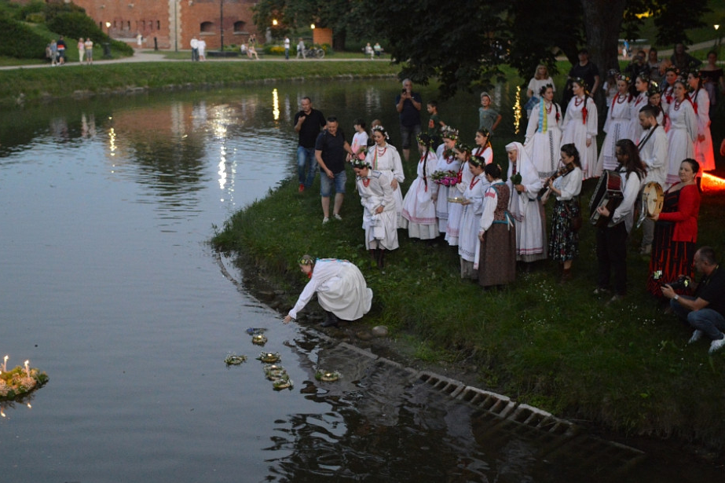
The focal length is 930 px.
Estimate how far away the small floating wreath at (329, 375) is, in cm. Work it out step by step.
Edge pixels: (314, 374), (340, 377)
Physical size ≈ 32.4 cm
Size in pixels = √((340 − 314)² + (377 − 374)²) = 26 px
Distance from the camera = focal length × physical size / size in pixels = 930 × 32.4 / 26 = 1158.9 cm
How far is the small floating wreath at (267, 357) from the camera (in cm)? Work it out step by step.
Edge pixels: (257, 357), (280, 358)
Physical size ≈ 30.7 cm
Size in pixels = √((280 − 257)² + (358 − 357)²) = 23 px
Distance from the camera = focal length × physical size / size in pixels = 930 × 30.7 / 23 = 1241.3 cm
